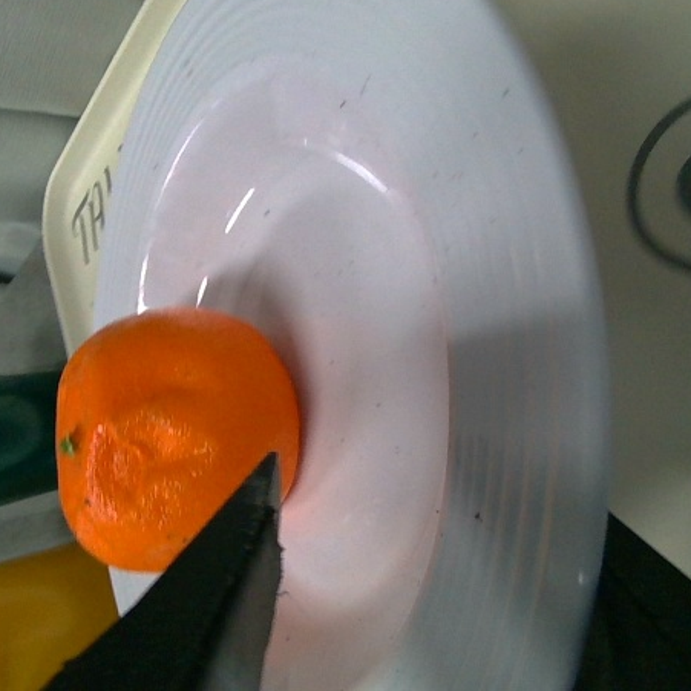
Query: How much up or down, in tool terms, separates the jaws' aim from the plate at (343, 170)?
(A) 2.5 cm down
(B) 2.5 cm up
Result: (B)
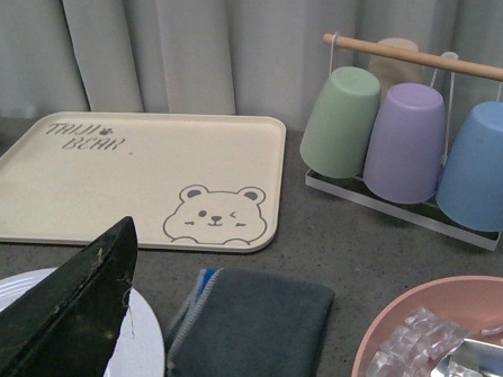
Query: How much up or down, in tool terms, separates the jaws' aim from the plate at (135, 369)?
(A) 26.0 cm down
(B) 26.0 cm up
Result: (A)
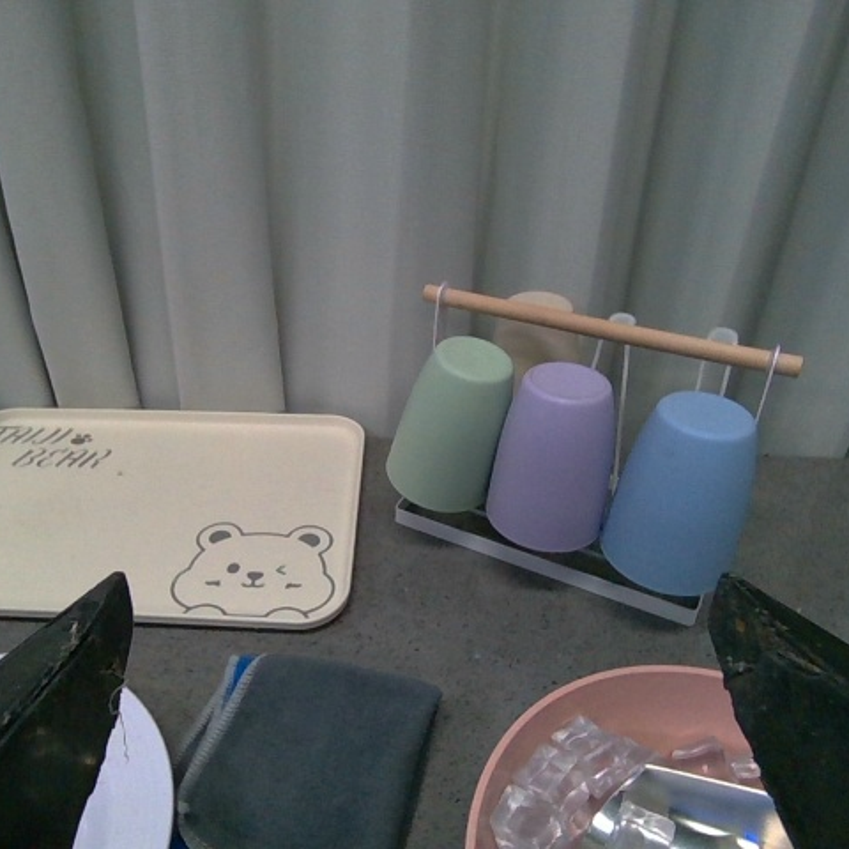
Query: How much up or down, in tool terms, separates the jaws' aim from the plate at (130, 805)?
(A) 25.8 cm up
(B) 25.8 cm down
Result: (B)
